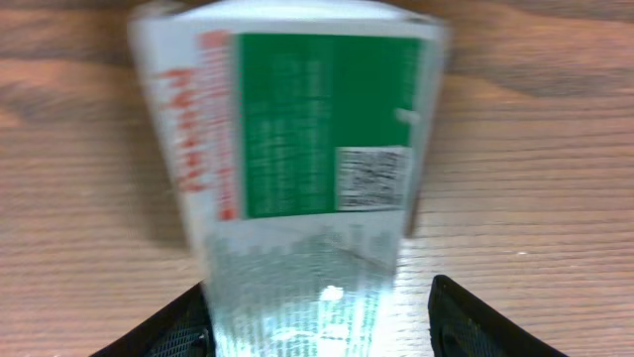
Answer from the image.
Determine whether point (145, 43) or point (618, 221) is closer to the camera.
Point (145, 43).
Estimate the distance between the camera and point (124, 49). Round it.
3 inches.
How far is point (538, 284) away from point (124, 49)? Round it.
6 inches.
What's the distance to point (391, 167) from the camera position? Round it.
3 inches.
